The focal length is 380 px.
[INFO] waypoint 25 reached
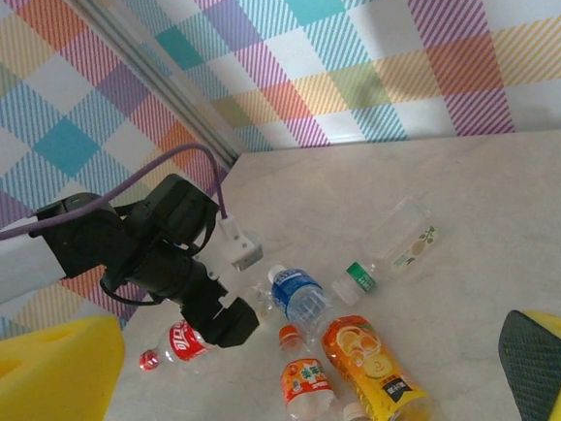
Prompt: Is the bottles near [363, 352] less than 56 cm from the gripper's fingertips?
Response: yes

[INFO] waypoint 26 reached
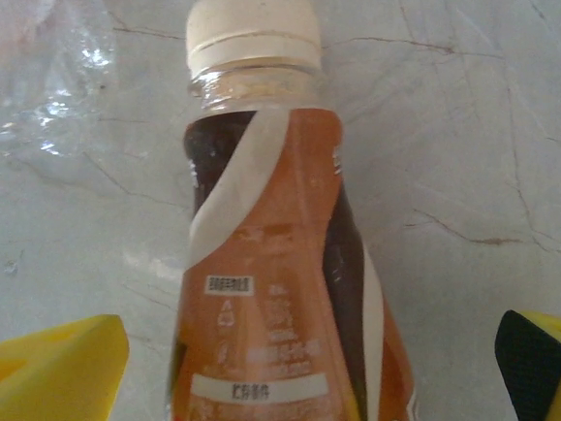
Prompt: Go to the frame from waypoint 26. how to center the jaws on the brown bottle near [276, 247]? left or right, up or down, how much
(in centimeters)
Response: left 0.7 cm and up 3.2 cm

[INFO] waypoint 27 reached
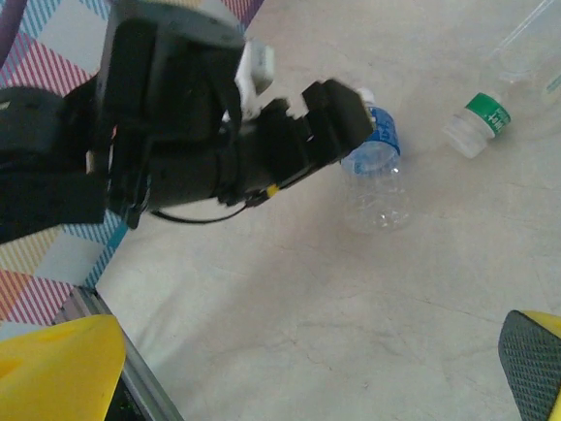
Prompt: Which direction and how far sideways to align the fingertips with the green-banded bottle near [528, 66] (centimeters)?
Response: right 18.5 cm

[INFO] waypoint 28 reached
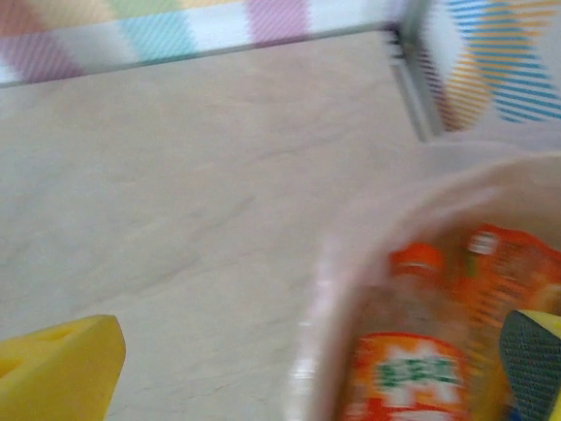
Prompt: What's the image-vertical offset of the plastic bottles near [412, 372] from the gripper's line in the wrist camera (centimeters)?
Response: down 7.0 cm

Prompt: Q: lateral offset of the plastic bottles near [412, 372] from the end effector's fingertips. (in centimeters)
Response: right 4.4 cm

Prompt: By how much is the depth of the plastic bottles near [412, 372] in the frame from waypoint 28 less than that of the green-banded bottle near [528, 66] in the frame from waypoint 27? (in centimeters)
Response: 15.5 cm

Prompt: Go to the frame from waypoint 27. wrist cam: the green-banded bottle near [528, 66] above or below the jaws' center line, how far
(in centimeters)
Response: up 2.5 cm

